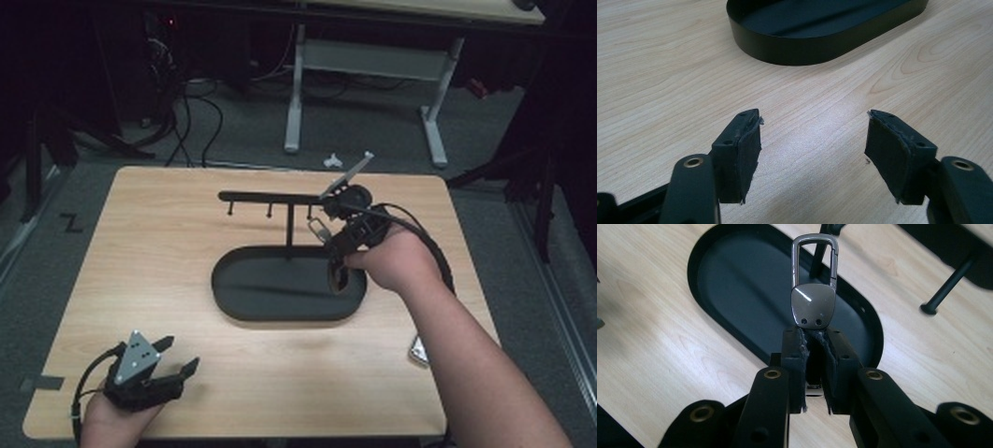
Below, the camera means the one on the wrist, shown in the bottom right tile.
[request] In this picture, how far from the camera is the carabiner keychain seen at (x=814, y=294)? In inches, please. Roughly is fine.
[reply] 4
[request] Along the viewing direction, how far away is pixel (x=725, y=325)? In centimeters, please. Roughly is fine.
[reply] 29
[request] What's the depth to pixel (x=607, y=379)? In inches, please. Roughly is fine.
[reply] 11
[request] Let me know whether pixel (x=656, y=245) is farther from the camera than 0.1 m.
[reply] yes
